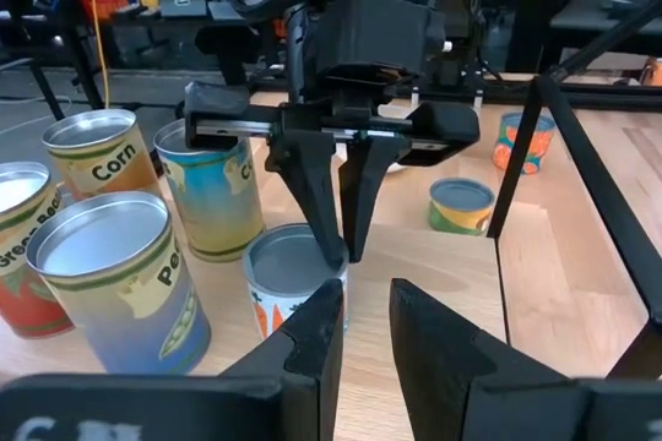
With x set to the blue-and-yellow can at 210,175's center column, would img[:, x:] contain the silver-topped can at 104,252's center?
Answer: no
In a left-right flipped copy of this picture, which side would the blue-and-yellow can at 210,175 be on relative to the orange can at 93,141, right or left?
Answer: left
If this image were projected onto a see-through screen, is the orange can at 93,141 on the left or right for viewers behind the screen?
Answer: right
